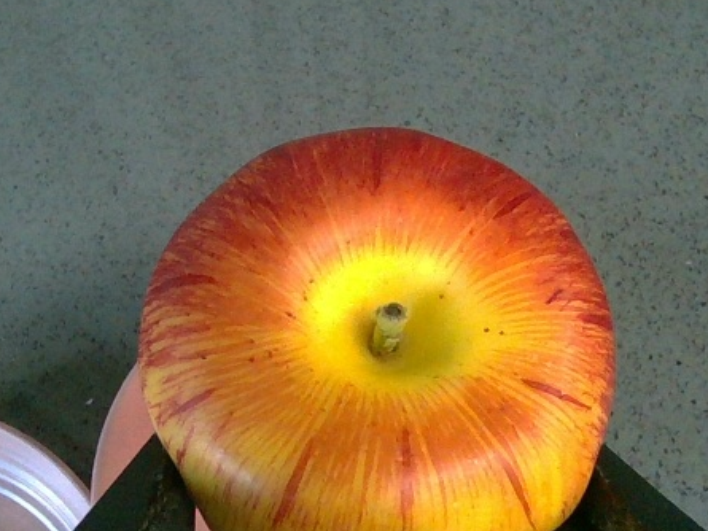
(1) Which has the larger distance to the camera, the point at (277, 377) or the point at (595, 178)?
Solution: The point at (595, 178) is more distant.
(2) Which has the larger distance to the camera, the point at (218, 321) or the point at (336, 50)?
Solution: The point at (336, 50) is more distant.
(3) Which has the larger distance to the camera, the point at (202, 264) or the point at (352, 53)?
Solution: The point at (352, 53) is more distant.
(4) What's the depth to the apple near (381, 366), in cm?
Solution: It's roughly 8.3 cm from the lens.
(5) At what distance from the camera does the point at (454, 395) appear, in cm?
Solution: Close to 7.8 cm.
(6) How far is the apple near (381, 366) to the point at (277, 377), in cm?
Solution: Just about 1.4 cm.
